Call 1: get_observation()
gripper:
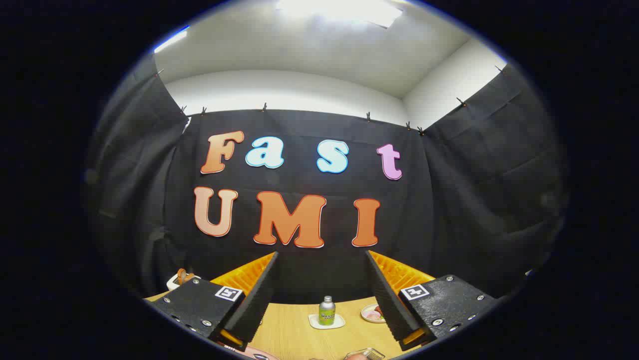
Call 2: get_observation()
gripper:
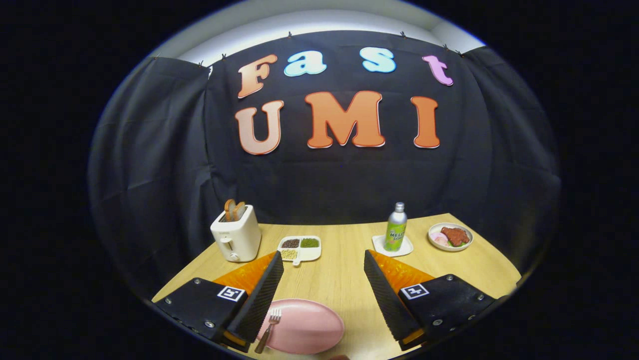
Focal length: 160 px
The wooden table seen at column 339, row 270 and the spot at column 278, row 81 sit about 974 mm from each other.
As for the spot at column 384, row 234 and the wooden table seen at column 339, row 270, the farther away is the spot at column 384, row 234.
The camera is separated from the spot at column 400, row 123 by 642 mm.
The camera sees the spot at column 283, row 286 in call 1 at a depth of 663 mm.
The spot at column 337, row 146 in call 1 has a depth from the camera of 947 mm.
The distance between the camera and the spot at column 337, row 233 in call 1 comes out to 792 mm.
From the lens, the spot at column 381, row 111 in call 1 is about 1645 mm away.
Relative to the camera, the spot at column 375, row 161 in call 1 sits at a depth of 963 mm.
